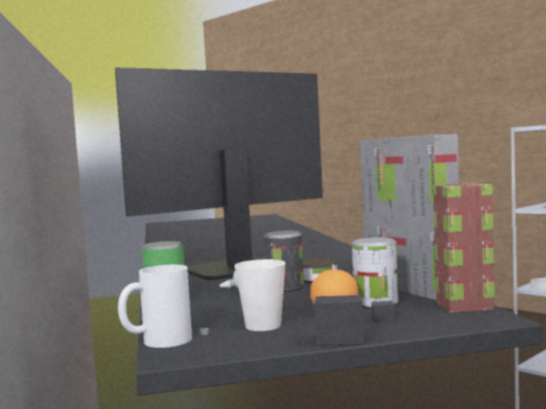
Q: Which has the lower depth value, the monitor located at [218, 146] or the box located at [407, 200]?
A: box
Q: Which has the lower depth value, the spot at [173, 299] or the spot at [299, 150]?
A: spot at [173, 299]
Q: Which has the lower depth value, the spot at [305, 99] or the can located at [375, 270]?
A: can located at [375, 270]
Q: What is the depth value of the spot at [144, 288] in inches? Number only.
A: 36
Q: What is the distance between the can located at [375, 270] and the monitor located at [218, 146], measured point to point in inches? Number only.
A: 22
